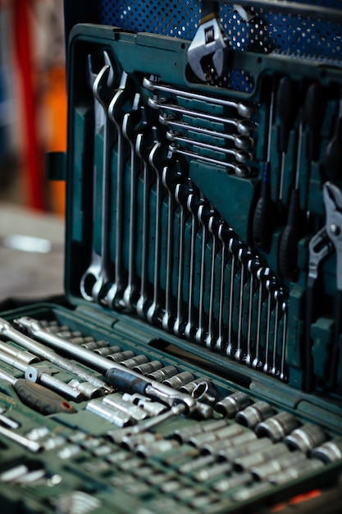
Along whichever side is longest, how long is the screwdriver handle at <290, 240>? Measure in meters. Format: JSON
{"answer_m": 0.1}

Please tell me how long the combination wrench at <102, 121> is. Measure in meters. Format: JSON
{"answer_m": 0.3}

